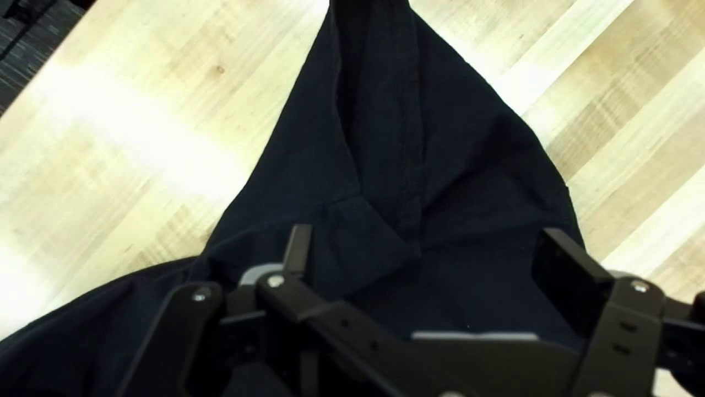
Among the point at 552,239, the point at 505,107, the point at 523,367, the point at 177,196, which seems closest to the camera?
the point at 523,367

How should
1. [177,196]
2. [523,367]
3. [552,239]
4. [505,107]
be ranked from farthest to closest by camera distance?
[177,196] > [505,107] > [552,239] > [523,367]

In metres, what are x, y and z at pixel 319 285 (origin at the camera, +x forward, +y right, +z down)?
(0.249, -0.020, 0.053)

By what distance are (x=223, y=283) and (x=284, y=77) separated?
0.147 meters

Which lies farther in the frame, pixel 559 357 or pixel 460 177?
pixel 460 177

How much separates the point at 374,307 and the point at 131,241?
7.33 inches

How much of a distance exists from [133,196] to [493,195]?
25.5 cm

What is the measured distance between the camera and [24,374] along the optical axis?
28.6 cm

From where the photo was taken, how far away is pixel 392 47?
0.261 meters

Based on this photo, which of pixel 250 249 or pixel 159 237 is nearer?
pixel 250 249

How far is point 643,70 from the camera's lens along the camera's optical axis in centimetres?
25.8

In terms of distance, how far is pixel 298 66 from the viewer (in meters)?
0.282

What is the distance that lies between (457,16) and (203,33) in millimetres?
178

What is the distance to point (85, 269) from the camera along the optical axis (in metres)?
0.306

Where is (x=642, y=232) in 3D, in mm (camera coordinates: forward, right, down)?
(263, 189, 22)

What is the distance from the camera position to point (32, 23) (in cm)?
136.2

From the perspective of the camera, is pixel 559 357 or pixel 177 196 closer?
pixel 559 357

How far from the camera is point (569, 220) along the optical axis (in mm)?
253

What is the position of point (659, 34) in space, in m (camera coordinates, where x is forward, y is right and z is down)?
(0.256, 0.194, -0.104)

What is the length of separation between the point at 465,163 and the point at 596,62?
10.9 cm

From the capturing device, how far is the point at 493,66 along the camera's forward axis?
0.878 feet

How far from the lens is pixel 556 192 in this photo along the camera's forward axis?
0.253 metres

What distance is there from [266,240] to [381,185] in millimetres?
79
